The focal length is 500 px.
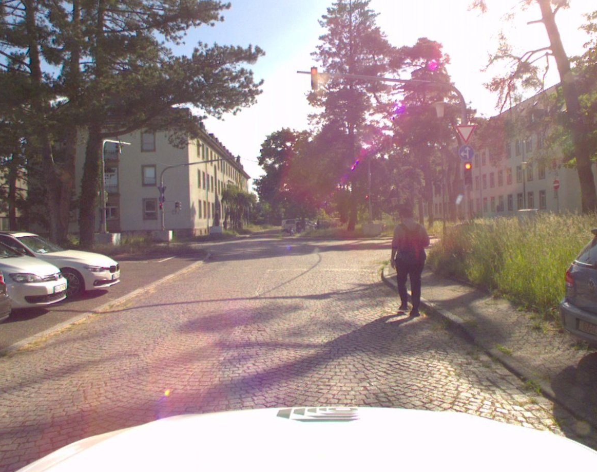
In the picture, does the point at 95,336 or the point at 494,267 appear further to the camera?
the point at 494,267

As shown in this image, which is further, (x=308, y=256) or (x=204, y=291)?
(x=308, y=256)

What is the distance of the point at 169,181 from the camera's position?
5188 cm

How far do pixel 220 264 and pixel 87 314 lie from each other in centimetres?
967

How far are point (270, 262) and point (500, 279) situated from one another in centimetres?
1056

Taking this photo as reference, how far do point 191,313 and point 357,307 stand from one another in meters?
2.88

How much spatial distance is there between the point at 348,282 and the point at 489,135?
12.4 m

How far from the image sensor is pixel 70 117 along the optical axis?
19068mm

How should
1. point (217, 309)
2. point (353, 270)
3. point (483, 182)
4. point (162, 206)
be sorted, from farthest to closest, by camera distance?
1. point (483, 182)
2. point (162, 206)
3. point (353, 270)
4. point (217, 309)

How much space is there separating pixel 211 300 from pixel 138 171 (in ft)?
148

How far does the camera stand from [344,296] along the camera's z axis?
10151 mm

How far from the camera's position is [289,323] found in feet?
24.9

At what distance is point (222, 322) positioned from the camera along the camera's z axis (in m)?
7.76

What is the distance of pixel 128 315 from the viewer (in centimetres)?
896

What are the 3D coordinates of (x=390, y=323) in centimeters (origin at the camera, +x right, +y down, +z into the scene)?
(138, 129, 746)

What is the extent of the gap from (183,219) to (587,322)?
163ft

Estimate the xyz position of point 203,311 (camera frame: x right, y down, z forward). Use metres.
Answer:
(-1.67, 1.30, 8.79)

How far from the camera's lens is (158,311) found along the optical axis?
9.16 metres

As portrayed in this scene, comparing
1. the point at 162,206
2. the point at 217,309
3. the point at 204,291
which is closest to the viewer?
the point at 217,309

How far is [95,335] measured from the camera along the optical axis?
728 cm

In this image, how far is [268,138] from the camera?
61.0 meters

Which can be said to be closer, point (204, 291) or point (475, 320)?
point (475, 320)

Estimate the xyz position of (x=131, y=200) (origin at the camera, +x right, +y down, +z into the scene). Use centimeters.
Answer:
(-1730, -365, 5191)
